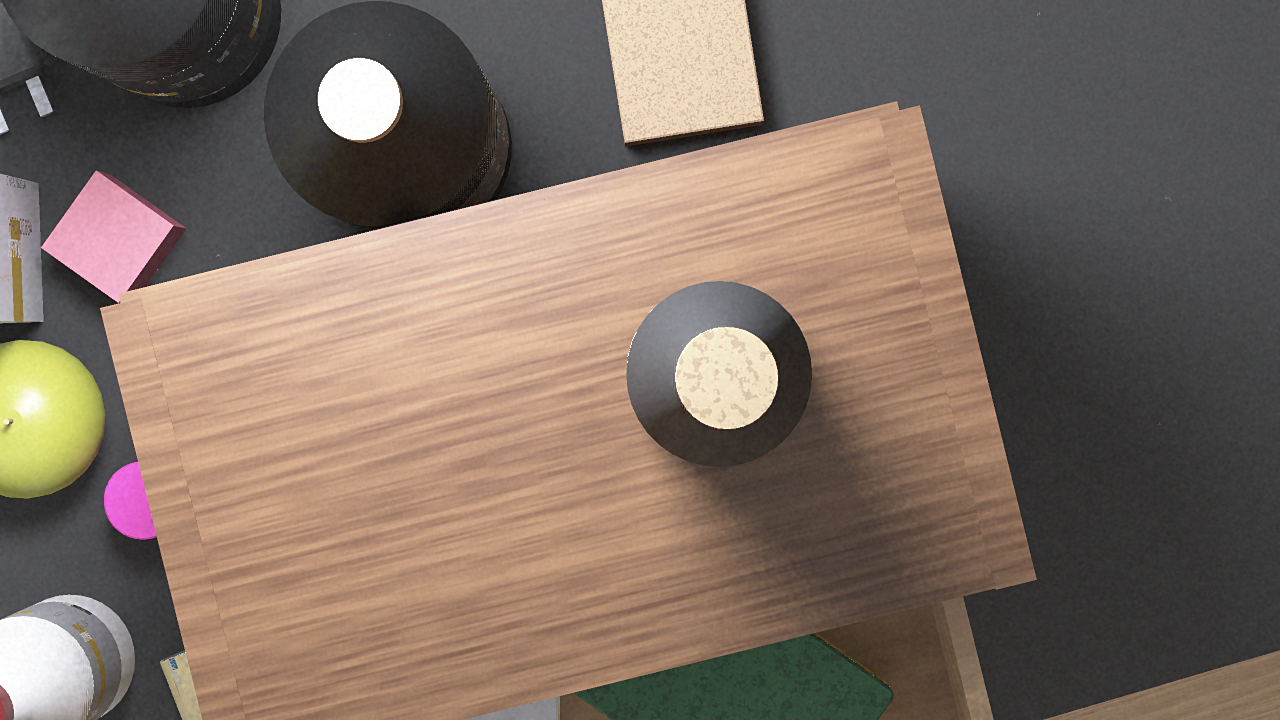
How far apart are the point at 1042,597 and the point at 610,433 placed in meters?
0.384

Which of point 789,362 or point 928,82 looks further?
point 928,82

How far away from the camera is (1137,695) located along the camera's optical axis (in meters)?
2.217

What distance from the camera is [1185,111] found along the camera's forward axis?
1509 millimetres

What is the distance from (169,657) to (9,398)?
14.4 centimetres

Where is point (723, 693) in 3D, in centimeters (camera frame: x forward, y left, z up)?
(126.3, -3.2, -12.9)

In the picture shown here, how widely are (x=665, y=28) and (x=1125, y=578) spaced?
1.085 ft

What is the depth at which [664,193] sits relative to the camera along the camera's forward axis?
119.1cm

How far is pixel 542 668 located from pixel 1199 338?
45.0 cm

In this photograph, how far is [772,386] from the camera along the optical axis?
3.152 feet

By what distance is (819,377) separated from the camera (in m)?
1.192

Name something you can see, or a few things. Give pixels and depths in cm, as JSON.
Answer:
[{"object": "block", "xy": [113, 236], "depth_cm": 146.7}]

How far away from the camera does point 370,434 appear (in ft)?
3.911

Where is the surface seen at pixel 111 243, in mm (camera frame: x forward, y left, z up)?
(1467, 237, 52)

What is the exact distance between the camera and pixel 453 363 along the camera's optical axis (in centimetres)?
119.2

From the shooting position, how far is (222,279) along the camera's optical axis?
119.1 centimetres

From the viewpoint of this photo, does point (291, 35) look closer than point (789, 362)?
No

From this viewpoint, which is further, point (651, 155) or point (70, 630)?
point (651, 155)
